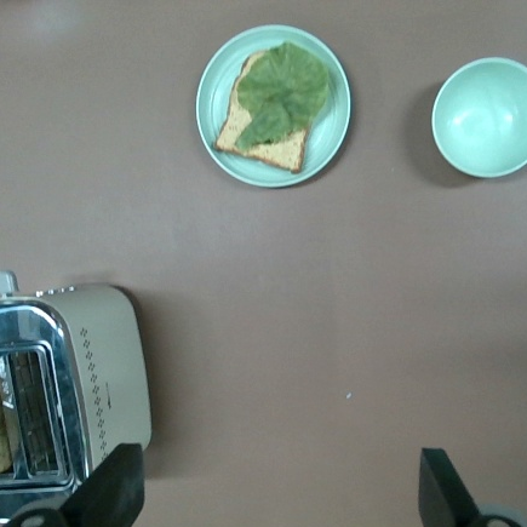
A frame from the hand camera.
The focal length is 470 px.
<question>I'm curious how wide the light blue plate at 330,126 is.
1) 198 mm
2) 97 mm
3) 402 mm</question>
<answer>1</answer>
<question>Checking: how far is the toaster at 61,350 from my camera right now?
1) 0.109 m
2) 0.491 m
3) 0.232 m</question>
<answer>2</answer>
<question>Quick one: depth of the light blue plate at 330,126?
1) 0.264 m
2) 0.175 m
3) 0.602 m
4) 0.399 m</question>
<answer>3</answer>
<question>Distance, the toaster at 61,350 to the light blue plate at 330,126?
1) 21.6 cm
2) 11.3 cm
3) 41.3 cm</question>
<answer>3</answer>
